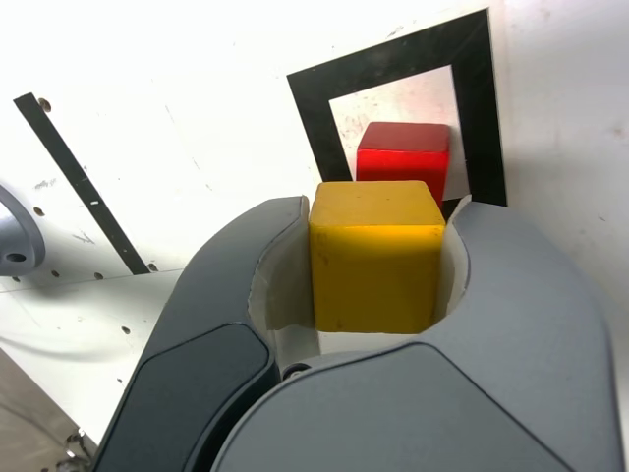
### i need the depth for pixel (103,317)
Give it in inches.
14.6 inches

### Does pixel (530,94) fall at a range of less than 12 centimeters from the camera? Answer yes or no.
no

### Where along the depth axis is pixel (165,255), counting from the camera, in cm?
30.0 centimeters

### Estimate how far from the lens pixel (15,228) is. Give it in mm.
311 millimeters

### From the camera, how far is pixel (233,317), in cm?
7.7 centimeters

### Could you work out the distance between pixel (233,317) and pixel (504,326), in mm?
50 millimeters

